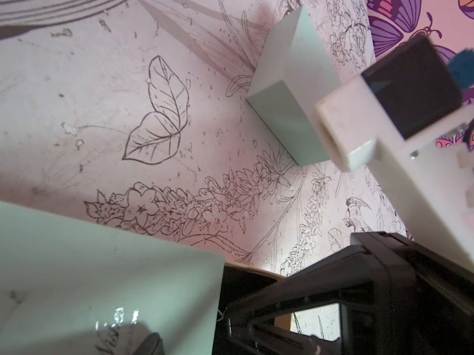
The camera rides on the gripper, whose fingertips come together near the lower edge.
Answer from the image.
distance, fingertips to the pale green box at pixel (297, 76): 18.5 cm.
